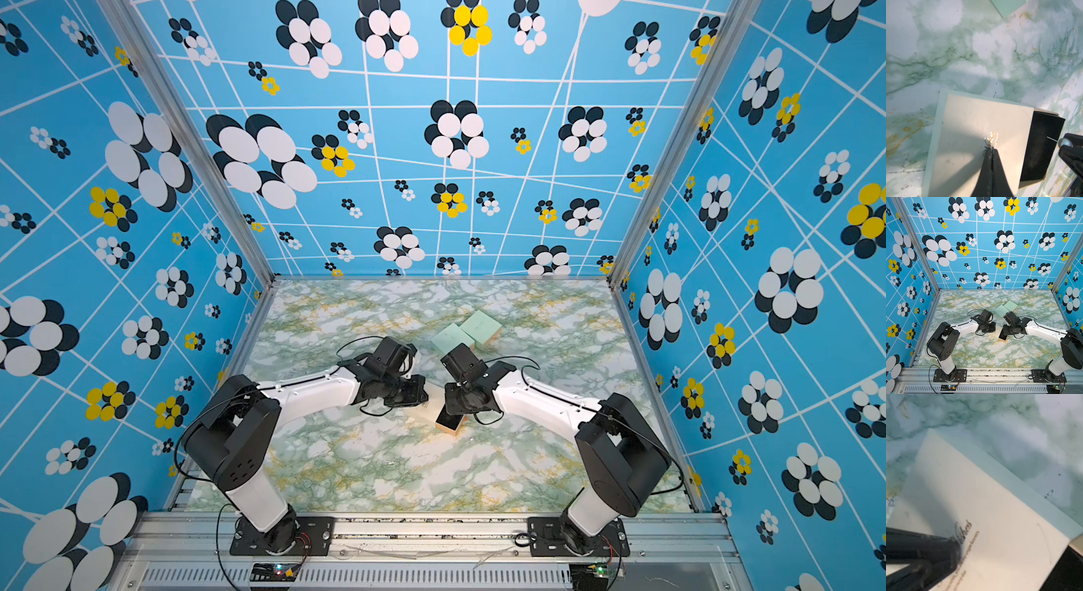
Does the cream sleeve at (1003, 570) appear closer to the camera than the surface at (1045, 463) in this picture? (yes/no) Yes
Along the viewing direction, how far away is the surface at (1029, 404)? I'd say 15.8cm.
Give the 3D distance separating the surface at (1045, 463) and the surface at (1024, 536). 5.2cm
